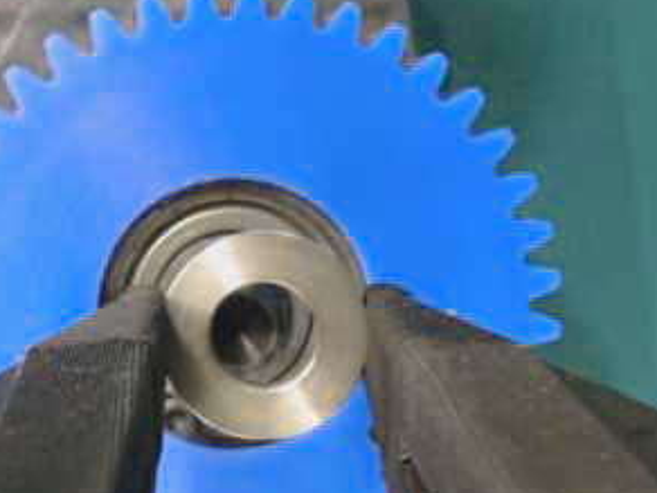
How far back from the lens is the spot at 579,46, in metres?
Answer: 0.251 m.
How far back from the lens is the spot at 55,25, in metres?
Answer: 0.218 m.
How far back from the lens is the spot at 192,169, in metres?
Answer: 0.181 m.
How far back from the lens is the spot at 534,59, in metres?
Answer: 0.250 m.
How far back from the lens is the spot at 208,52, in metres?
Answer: 0.180 m.
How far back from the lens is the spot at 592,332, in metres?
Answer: 0.255 m.
